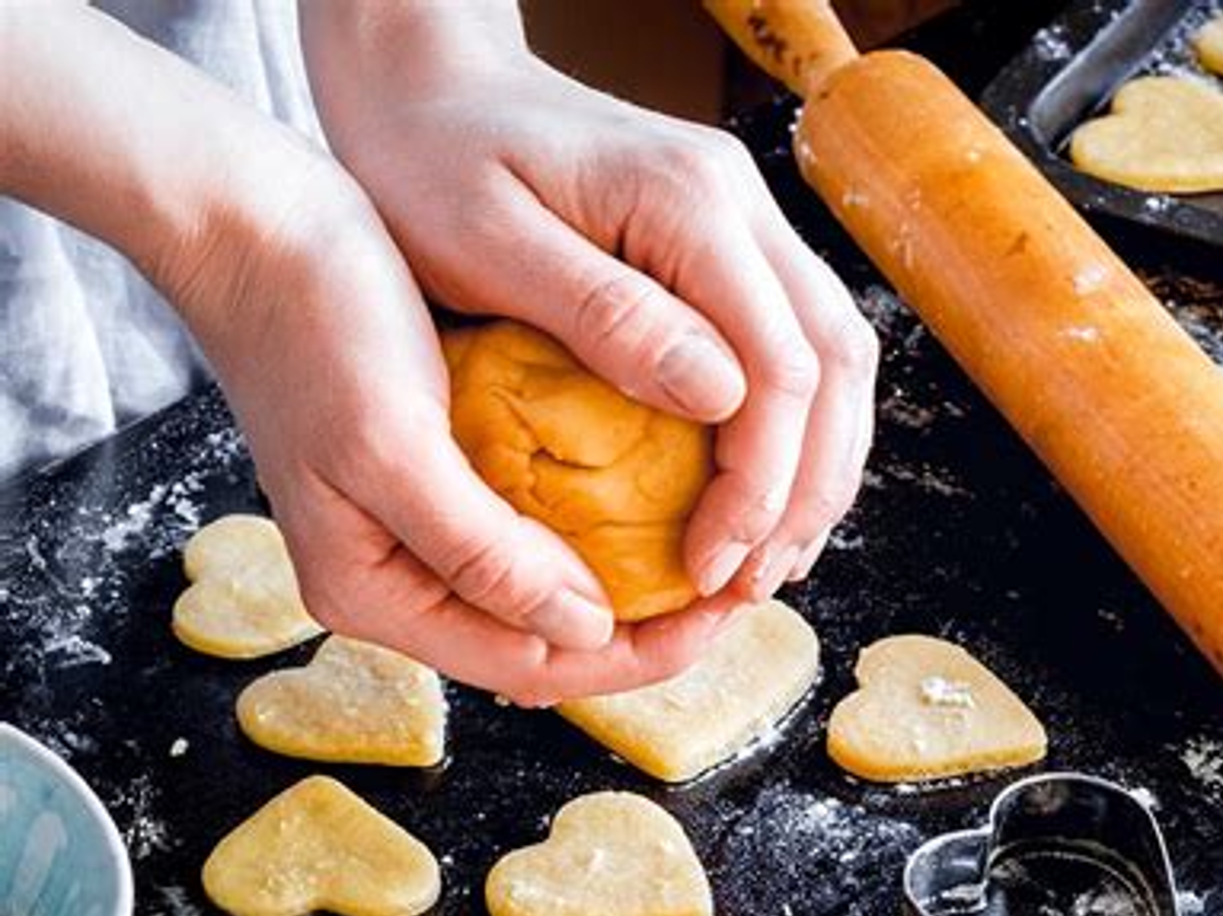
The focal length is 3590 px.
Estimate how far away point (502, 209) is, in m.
0.73
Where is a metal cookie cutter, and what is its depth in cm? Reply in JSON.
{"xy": [1042, 908], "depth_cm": 78.5}
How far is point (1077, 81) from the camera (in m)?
1.09
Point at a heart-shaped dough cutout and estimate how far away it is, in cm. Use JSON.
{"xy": [710, 697], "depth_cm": 82.7}
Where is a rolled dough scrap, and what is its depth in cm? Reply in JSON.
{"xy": [582, 461], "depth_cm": 74.0}
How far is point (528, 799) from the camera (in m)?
0.81
